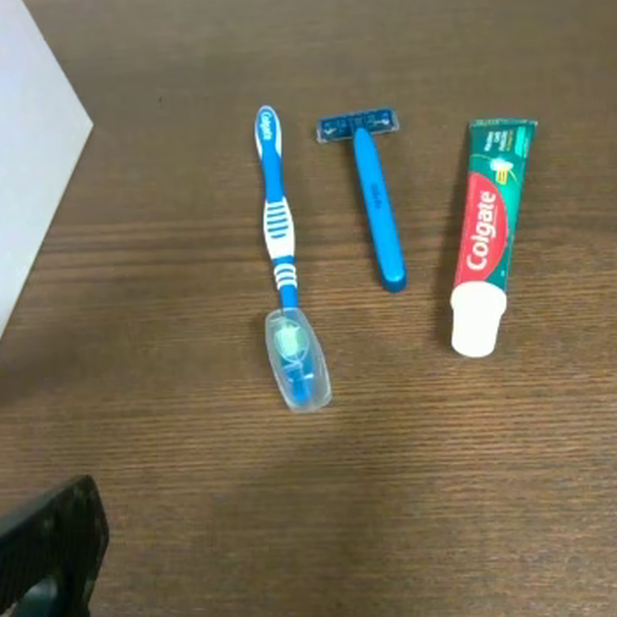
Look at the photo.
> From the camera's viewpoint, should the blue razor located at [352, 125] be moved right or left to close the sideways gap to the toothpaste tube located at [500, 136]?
right
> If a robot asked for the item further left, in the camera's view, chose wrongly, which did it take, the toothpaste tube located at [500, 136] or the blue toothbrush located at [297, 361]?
the toothpaste tube
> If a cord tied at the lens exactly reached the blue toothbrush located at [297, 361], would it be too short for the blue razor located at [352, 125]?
yes
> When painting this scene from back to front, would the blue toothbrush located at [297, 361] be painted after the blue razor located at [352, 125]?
yes
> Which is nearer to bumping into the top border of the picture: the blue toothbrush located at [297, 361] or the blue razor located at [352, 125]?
the blue razor
